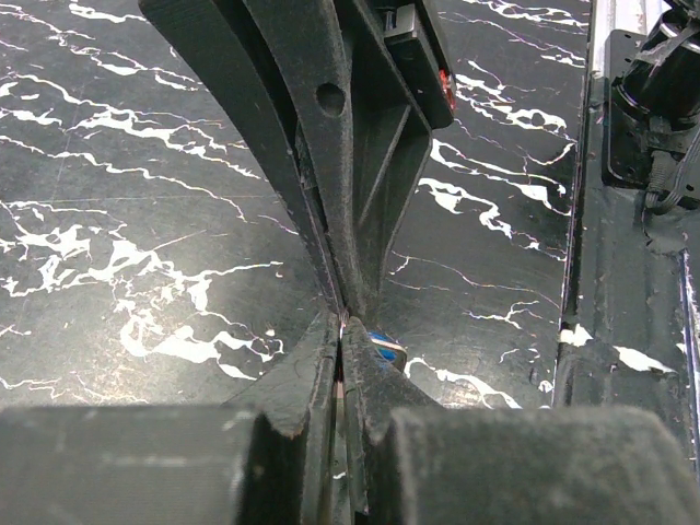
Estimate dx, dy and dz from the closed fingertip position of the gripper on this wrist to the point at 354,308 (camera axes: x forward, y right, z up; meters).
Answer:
(0.011, 0.005, 0.003)

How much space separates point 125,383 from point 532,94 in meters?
0.35

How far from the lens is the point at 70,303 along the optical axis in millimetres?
243

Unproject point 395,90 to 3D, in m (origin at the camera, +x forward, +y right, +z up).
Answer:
(0.157, 0.015, 0.057)

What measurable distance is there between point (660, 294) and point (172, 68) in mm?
369

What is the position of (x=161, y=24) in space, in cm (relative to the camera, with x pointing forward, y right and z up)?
(12.5, -5.0, 6.3)

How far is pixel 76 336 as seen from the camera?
233 millimetres

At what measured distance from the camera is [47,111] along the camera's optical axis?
0.32 meters

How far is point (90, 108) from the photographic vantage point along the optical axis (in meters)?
0.33

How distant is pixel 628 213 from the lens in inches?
12.37

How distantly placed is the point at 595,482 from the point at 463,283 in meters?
0.24

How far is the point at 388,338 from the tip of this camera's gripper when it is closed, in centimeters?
10.2

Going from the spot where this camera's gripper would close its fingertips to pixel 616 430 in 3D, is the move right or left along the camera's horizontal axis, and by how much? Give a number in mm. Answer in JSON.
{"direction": "right", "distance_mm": 22}

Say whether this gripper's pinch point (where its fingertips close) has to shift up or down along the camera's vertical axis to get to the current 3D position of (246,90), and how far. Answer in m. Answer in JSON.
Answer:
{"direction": "up", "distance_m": 0.069}

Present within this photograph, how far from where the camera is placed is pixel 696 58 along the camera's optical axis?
0.31 metres

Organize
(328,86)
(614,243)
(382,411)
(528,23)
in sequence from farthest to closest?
1. (528,23)
2. (614,243)
3. (328,86)
4. (382,411)

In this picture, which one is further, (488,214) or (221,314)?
(488,214)

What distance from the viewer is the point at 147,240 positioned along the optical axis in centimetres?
26.8

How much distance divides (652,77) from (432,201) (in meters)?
0.19

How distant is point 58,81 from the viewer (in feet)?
1.12

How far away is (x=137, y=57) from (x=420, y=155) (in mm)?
287

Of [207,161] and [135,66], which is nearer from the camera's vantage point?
[207,161]

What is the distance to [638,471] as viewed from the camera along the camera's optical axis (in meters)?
0.03

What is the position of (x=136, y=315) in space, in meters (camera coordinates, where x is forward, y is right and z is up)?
(0.242, -0.110, -0.027)

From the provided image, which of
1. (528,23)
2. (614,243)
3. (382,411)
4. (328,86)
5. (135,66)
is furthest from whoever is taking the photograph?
(528,23)

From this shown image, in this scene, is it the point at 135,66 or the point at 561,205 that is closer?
the point at 561,205

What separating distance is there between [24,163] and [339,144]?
257 mm
